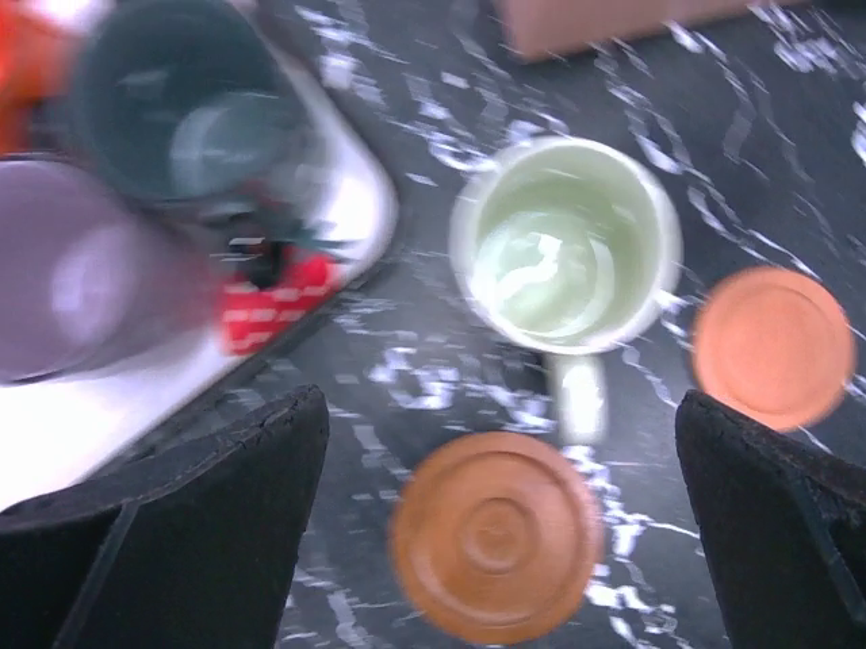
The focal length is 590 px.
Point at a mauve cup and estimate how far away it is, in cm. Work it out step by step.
Position in the image: (79, 287)
Opposite edges: (81, 171), (81, 369)
Size in the image = 369 − 171 = 198 px
Physical size ≈ 7.9 cm
Depth = focal length × physical size ÷ size in the image = 590 × 7.9 ÷ 198 = 23.5 cm
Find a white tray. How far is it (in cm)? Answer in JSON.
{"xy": [48, 429], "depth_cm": 30.4}
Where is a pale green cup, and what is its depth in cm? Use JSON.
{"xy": [564, 244], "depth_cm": 32.2}
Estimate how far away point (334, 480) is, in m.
0.314
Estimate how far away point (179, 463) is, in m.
0.093
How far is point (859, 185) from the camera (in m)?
0.337
